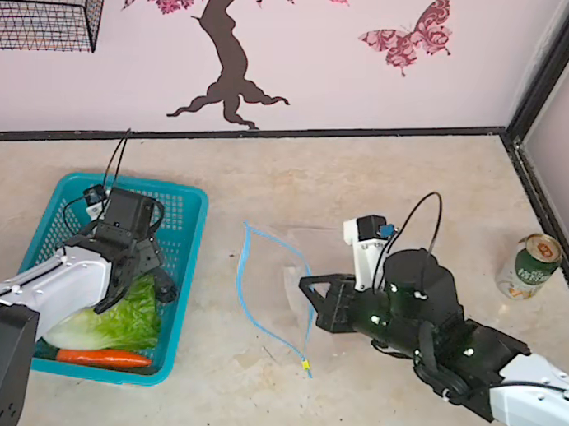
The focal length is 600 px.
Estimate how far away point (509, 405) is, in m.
0.557
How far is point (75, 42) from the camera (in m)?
0.891
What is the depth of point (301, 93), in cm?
122.5
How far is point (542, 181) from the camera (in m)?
1.210
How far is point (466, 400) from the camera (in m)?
0.606
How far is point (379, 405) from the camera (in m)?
0.887
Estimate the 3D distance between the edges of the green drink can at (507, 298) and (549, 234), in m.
0.123
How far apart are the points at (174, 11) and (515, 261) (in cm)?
71.0
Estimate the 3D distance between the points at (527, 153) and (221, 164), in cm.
64.9
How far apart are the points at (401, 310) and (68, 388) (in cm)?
52.6
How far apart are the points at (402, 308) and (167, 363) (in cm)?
34.8
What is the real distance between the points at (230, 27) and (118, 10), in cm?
20.6
